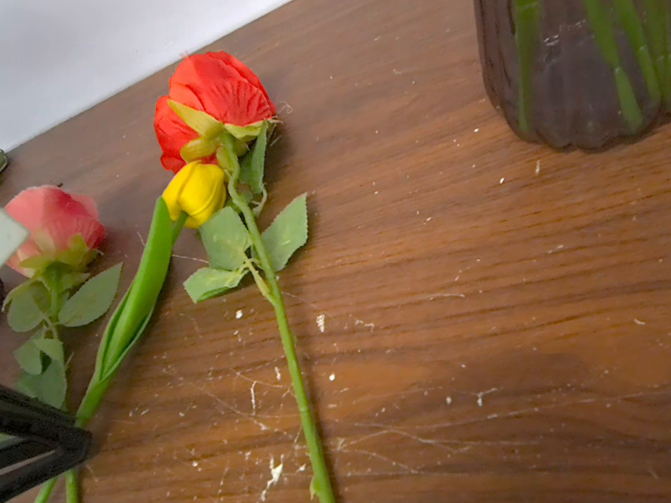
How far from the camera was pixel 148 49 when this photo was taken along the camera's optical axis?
0.560 metres

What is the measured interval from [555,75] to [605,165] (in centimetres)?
4.7

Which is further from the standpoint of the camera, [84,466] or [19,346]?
[19,346]

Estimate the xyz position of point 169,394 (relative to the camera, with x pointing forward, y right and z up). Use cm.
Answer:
(26.1, -9.2, -7.6)

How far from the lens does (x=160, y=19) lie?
531 millimetres

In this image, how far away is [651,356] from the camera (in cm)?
15.0

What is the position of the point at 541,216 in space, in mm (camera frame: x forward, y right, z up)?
(202, 95, 15)

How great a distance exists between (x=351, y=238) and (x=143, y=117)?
0.362 m

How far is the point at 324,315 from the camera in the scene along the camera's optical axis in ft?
0.771

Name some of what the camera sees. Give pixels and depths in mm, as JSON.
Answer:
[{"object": "pink rose", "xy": [52, 223], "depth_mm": 358}, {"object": "yellow tulip", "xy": [194, 193], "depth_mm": 315}]

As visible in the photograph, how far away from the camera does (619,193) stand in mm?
188

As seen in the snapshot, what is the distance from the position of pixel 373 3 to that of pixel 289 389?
12.44 inches

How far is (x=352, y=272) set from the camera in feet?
0.792

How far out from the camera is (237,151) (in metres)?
0.325

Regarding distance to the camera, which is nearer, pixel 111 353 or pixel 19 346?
pixel 111 353

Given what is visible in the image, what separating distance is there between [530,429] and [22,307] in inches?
14.31

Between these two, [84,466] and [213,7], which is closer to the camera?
[84,466]

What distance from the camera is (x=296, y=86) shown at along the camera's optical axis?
38.2 centimetres
